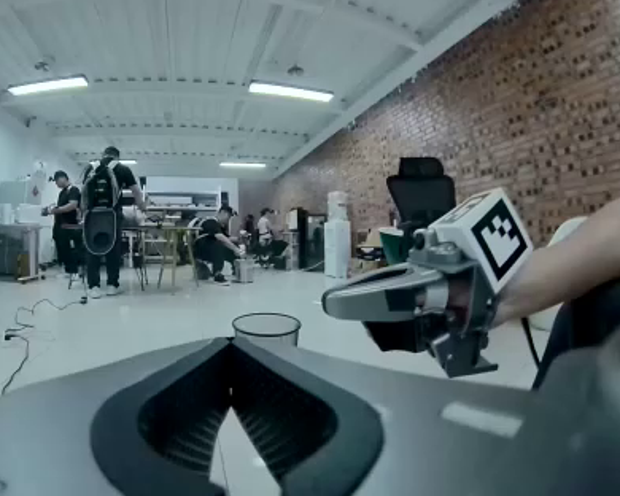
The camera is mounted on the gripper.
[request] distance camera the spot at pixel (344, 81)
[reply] 324 centimeters
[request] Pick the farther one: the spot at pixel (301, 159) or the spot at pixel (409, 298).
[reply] the spot at pixel (301, 159)
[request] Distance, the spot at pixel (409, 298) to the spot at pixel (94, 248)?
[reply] 223 centimeters
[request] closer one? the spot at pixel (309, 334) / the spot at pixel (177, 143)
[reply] the spot at pixel (309, 334)
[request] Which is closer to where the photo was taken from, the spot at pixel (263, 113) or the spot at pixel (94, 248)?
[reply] the spot at pixel (94, 248)
